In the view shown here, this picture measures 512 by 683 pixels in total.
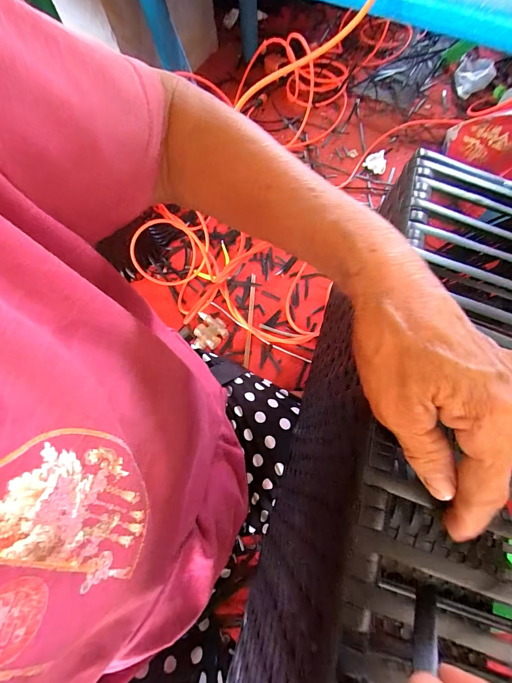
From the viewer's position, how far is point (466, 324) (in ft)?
0.462

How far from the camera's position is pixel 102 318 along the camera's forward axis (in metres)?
0.182

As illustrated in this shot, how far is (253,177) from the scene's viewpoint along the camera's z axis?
19.1 cm

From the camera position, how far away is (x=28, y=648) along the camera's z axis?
12.4 centimetres

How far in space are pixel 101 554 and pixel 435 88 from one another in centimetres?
155.3

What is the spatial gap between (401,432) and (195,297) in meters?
0.805

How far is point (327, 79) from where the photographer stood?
111.3 cm

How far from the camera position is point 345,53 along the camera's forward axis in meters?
1.187

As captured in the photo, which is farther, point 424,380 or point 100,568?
point 100,568

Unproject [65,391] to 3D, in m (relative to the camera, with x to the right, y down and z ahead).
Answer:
(-0.092, 0.024, 0.149)

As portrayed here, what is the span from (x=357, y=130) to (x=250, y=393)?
43.47 inches

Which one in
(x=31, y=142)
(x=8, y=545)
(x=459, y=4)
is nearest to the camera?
(x=8, y=545)

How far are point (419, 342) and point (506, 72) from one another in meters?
1.600

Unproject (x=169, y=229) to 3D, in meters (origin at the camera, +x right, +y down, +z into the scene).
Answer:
(-0.257, -0.332, 0.923)

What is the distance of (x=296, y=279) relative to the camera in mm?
873

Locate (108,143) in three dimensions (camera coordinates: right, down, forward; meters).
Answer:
(-0.084, -0.113, 0.178)

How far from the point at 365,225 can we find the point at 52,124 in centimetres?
15.9

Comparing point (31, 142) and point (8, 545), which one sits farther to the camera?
point (31, 142)

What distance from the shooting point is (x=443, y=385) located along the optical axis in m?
0.129

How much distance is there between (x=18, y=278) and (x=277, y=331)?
705mm

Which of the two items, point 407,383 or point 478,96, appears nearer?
point 407,383

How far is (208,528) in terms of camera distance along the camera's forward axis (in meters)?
0.282

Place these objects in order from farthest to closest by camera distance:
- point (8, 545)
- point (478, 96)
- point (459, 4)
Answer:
point (478, 96) > point (459, 4) > point (8, 545)
